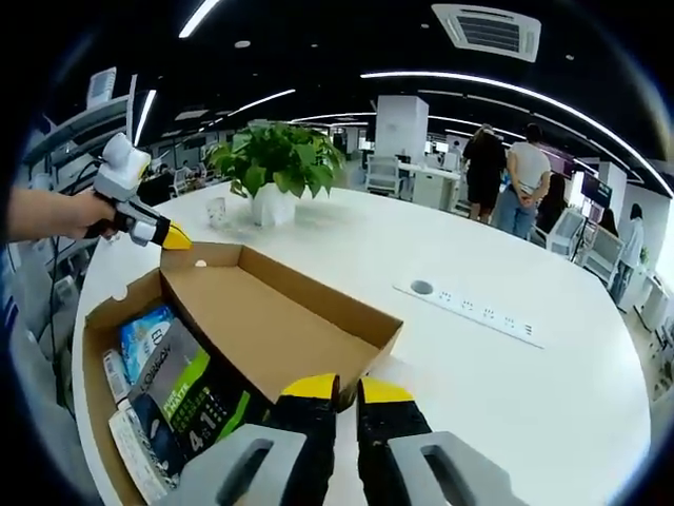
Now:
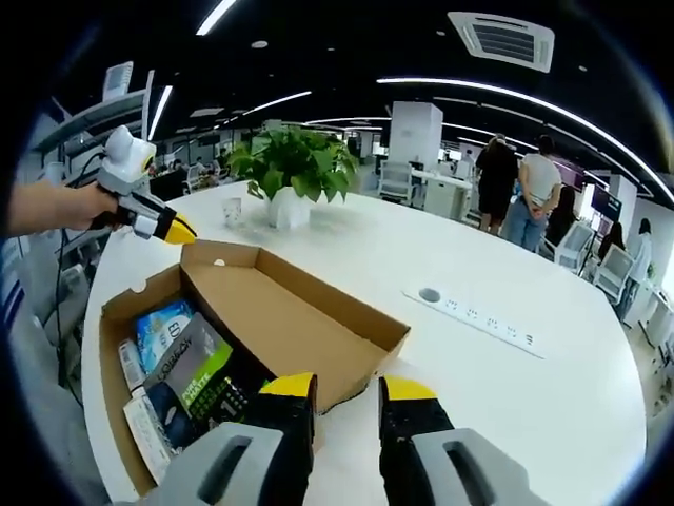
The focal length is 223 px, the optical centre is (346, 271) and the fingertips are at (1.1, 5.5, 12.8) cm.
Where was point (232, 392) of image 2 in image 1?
[211, 403]
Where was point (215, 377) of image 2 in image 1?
[194, 387]
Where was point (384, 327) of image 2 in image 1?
[376, 323]
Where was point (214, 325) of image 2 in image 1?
[192, 331]
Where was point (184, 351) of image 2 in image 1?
[164, 360]
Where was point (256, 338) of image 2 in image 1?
[236, 342]
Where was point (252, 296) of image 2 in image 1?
[233, 297]
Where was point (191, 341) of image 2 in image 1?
[170, 348]
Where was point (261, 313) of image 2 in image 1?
[242, 315]
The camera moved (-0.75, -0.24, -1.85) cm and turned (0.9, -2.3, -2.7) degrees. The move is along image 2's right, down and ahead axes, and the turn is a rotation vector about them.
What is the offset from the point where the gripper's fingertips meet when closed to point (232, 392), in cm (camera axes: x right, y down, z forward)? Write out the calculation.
Match in image 1: (211, 403)
Lens distortion: too large to triangulate
Estimated depth ≈ 13.8 cm
Right of the camera ≈ -8.9 cm
Down from the camera ≈ 9.4 cm
From the fingertips = (right, down, depth) − fingertips = (-8.9, 9.4, 13.8) − (1.1, 5.5, 12.8) = (-10.0, 3.9, 1.0) cm
Between the fingers? no
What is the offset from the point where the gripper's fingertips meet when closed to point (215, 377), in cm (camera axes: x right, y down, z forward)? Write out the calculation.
Match in image 1: (194, 387)
Lens distortion: too large to triangulate
Estimated depth ≈ 14.7 cm
Right of the camera ≈ -10.8 cm
Down from the camera ≈ 8.8 cm
From the fingertips = (right, down, depth) − fingertips = (-10.8, 8.8, 14.7) − (1.1, 5.5, 12.8) = (-11.9, 3.3, 1.9) cm
Between the fingers? no
